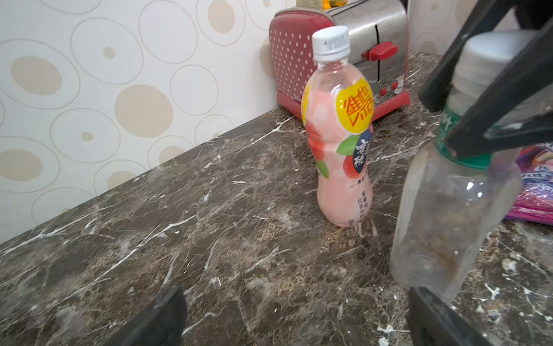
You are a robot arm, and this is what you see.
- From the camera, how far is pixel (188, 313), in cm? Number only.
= 27.0
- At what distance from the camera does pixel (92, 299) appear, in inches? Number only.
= 12.6
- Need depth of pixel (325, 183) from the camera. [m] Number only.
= 0.256
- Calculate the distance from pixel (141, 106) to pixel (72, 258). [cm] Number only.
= 28.2
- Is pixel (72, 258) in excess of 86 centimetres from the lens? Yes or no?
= no
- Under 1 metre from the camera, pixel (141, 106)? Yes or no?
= yes
